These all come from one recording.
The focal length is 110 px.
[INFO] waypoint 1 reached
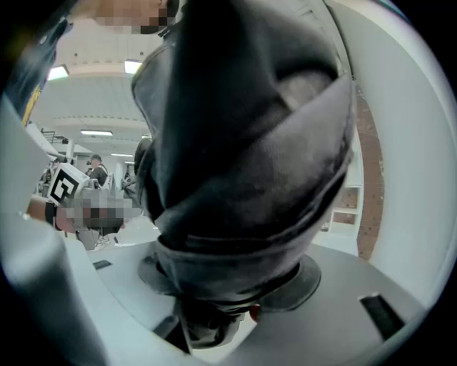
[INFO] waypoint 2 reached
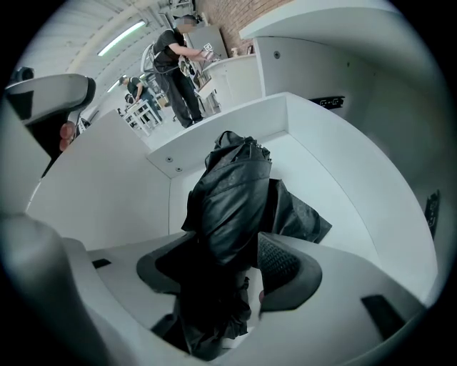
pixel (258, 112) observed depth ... 18.2 cm.
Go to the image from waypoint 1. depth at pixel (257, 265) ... 7.3 cm.
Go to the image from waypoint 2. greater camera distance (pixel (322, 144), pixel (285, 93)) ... Pixel (285, 93).
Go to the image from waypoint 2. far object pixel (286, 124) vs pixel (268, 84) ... Pixel (286, 124).
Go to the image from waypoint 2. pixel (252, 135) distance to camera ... 21.8 cm.
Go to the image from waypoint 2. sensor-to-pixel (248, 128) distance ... 20.5 cm.
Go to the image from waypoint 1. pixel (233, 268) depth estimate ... 7.4 cm.
